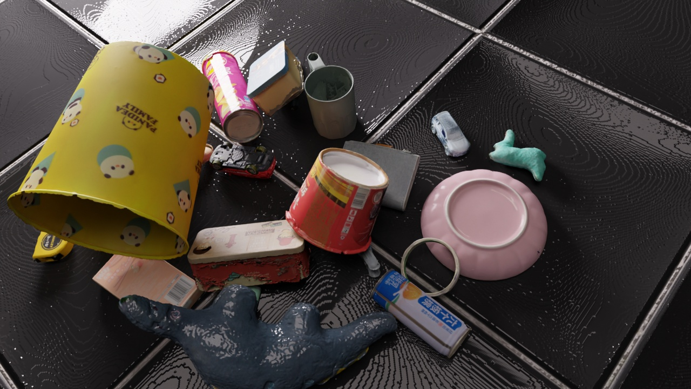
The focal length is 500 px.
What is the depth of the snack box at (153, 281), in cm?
76.3
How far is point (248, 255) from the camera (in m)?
0.700
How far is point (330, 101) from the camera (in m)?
0.837
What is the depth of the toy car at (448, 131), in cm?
85.4
